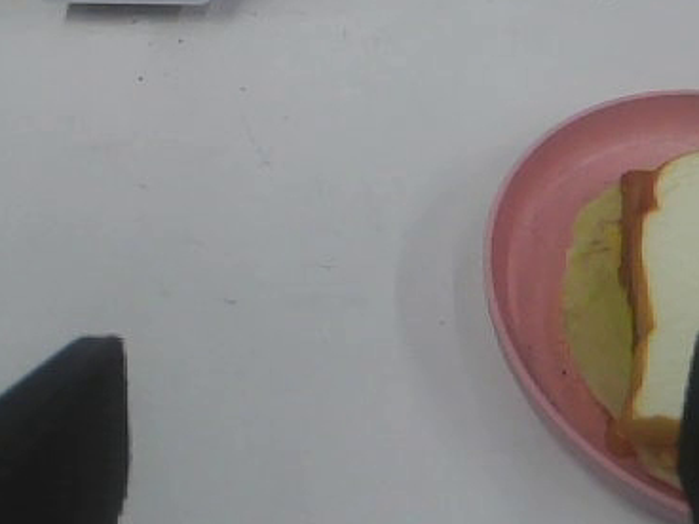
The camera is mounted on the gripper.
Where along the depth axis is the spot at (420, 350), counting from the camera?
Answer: Roughly 0.402 meters.
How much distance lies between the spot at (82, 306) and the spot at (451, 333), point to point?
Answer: Roughly 0.160 meters.
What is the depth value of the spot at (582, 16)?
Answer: Roughly 0.521 meters.
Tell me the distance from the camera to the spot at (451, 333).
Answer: Roughly 0.406 meters.
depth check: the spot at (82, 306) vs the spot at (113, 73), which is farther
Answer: The spot at (113, 73).
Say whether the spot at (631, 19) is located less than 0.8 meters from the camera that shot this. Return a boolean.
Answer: True
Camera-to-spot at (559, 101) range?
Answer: Roughly 0.482 meters.
